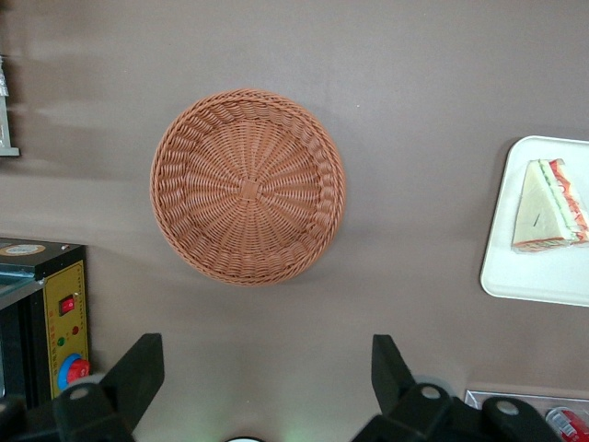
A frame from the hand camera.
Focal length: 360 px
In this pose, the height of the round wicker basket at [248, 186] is 5.6cm.
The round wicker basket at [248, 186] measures 28.8cm across.
